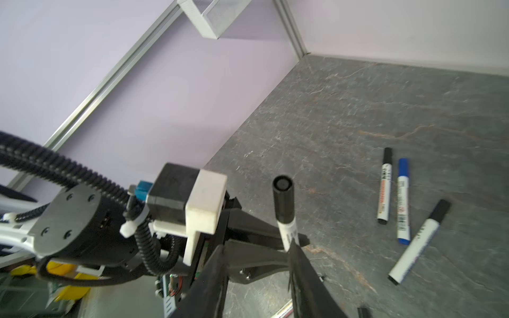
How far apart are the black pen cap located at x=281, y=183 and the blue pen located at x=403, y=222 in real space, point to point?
Straight line: 28.5 cm.
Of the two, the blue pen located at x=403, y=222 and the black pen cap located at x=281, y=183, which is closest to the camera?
The black pen cap, it seems.
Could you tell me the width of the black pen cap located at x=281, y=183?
1.2 cm, roughly.
